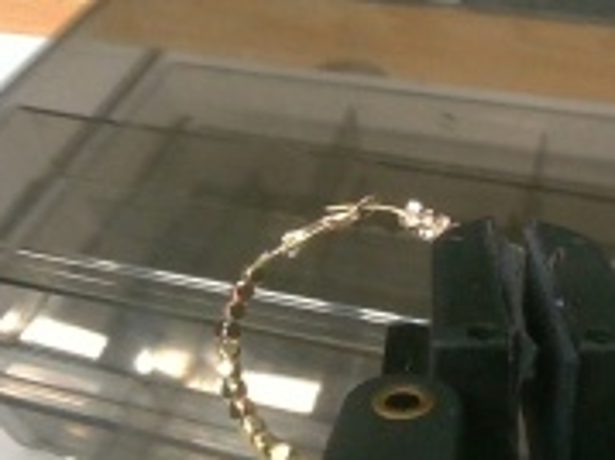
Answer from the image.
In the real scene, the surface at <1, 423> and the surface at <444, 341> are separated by 22.4 cm, point to point.
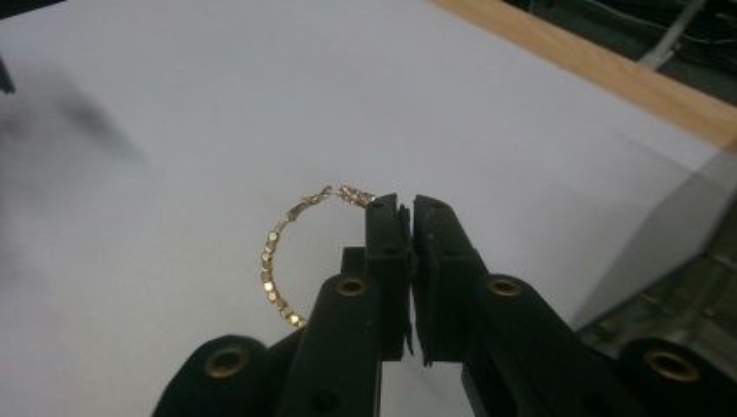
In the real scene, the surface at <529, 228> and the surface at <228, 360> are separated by 22.1 cm, point to point.
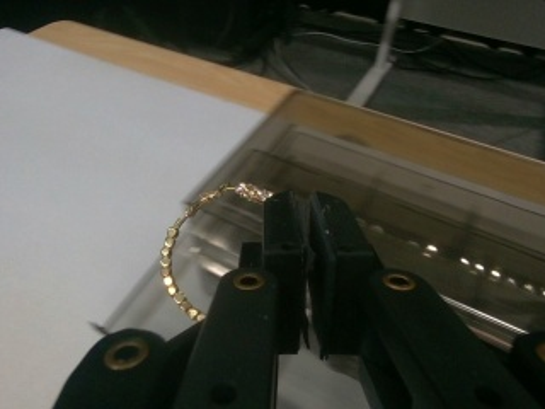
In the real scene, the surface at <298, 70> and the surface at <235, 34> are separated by 31.6 cm, point to point.
